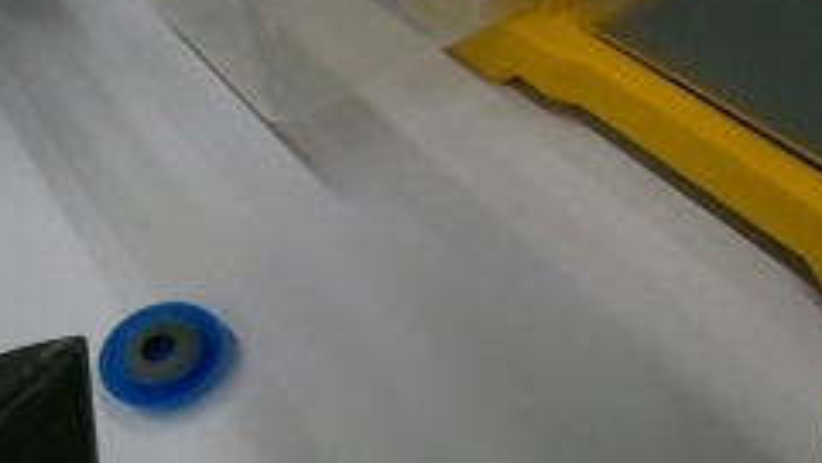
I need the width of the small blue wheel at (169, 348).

Something like 27 mm.

